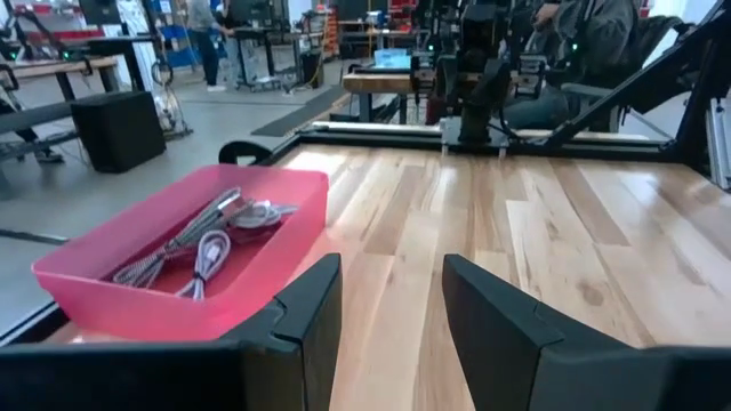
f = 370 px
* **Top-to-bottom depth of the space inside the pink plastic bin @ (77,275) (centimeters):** 5.6
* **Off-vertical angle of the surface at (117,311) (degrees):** 4
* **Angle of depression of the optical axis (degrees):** 26
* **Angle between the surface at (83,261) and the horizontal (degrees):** 87
